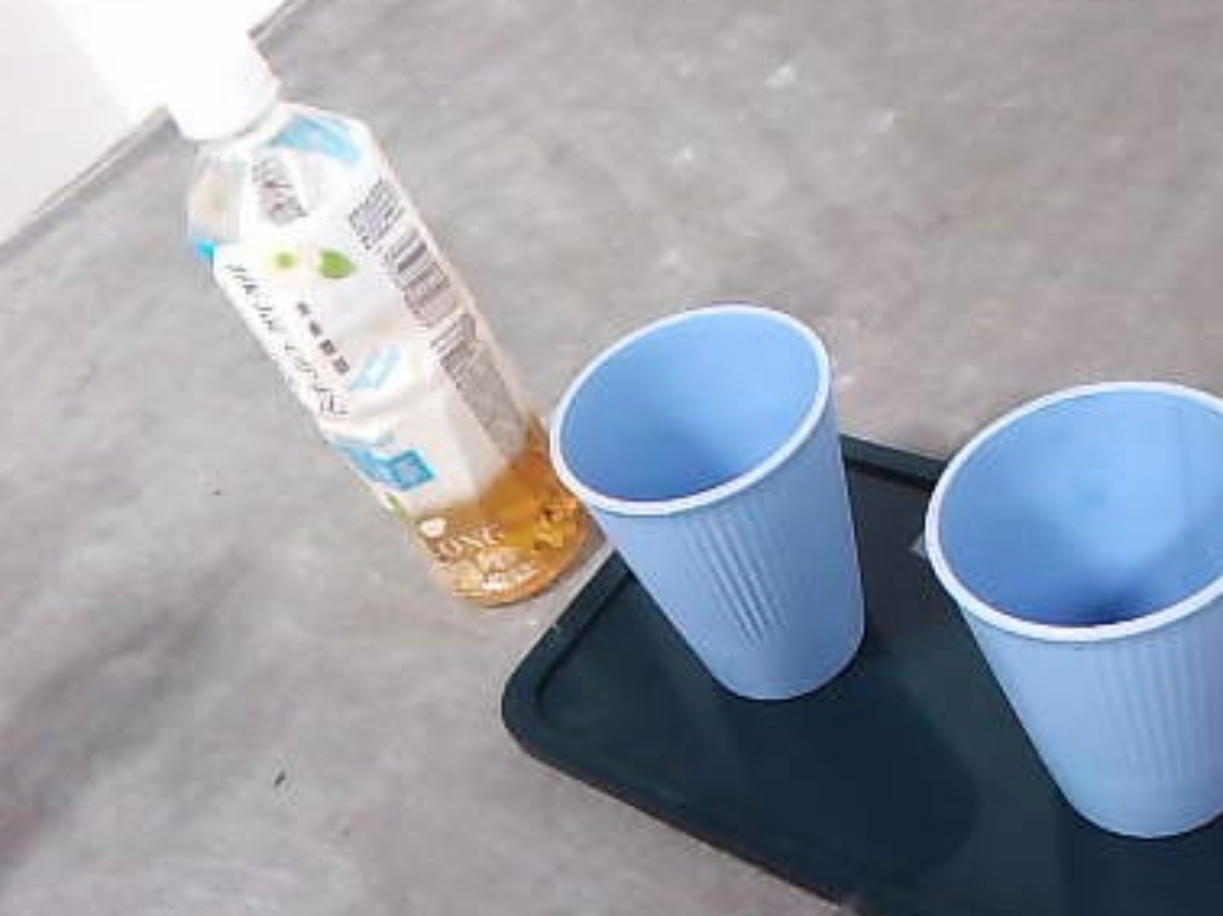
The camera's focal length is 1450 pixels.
- What is the maximum extent of the pale jasmine oolong bottle?
A) 9.8 centimetres
B) 20.5 centimetres
- B) 20.5 centimetres
- Looking at the picture, what's the actual width of the pale jasmine oolong bottle?
A) 6.3 centimetres
B) 10.9 centimetres
- A) 6.3 centimetres
- camera to the pale jasmine oolong bottle distance pls
A) 22.6 centimetres
B) 5.8 centimetres
C) 11.4 centimetres
D) 44.9 centimetres
- D) 44.9 centimetres
- How far back from the lens is the dark tray?
A) 23.2 centimetres
B) 76.7 centimetres
C) 42.2 centimetres
- C) 42.2 centimetres
